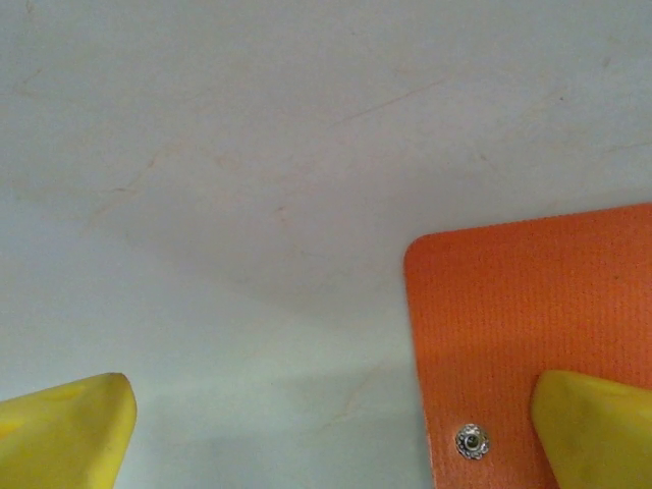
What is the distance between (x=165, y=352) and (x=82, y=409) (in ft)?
0.145

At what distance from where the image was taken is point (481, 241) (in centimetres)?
9.5

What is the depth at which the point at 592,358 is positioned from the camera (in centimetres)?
9.0

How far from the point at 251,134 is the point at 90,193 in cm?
5.7

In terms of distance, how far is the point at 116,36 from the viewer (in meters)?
0.117

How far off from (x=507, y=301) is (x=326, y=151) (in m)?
0.058

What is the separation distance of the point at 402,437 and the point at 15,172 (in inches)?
5.73

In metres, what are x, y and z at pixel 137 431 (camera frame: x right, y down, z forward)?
(-0.060, 0.059, 0.126)

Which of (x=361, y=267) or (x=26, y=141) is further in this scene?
(x=26, y=141)

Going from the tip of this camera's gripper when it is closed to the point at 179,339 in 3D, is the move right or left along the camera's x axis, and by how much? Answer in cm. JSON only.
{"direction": "left", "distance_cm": 4.5}

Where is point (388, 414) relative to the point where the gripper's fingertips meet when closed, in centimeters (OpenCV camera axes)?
(1.5, 1.0, 1.1)

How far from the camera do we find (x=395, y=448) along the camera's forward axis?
0.105m

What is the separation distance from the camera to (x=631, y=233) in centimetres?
8.7

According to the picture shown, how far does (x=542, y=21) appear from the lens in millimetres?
89

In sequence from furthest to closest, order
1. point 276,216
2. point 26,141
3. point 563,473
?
point 26,141, point 276,216, point 563,473

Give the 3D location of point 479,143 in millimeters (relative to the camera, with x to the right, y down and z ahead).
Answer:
(36, -24, 94)

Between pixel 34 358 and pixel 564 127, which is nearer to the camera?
pixel 564 127

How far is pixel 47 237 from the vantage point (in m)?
0.129

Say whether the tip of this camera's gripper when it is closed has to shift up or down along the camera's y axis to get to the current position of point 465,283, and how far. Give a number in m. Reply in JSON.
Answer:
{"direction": "up", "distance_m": 0.025}

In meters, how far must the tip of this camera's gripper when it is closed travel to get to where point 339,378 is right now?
0.014

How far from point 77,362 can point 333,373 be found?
0.283 feet

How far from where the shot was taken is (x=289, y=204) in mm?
107

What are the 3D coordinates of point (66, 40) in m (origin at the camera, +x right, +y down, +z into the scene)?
(-0.080, -0.063, 0.122)

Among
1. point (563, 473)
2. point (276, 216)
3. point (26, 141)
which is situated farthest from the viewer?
point (26, 141)

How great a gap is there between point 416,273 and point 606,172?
0.048 meters

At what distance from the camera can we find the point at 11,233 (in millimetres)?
133

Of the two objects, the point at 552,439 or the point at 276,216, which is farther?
the point at 276,216
